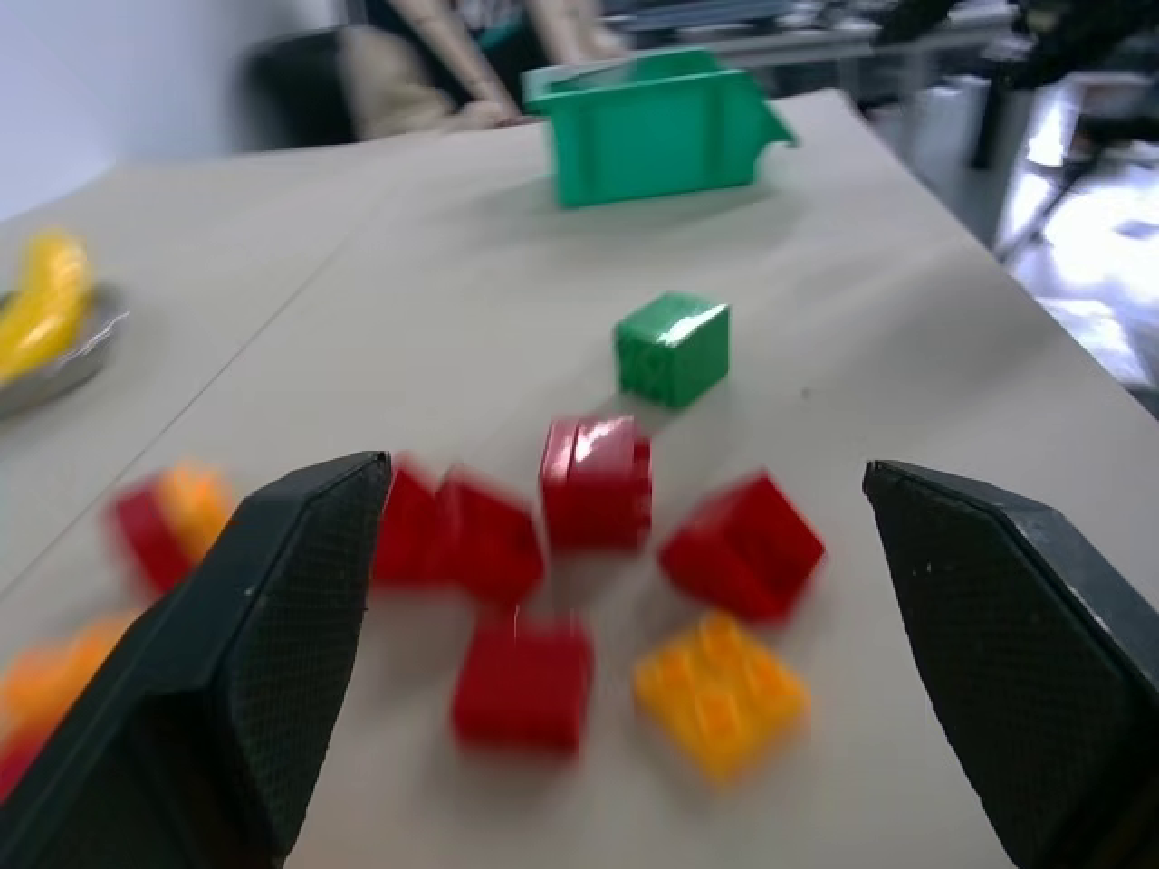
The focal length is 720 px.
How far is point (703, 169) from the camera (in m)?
0.51
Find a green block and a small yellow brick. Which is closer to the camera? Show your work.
Green block: at (670, 343), depth ~ 27.8 cm
Small yellow brick: at (714, 687), depth ~ 17.1 cm
Comparison: 17.1 < 27.8
Closer to the camera: small yellow brick
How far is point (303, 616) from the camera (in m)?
0.07
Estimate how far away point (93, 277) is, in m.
0.52
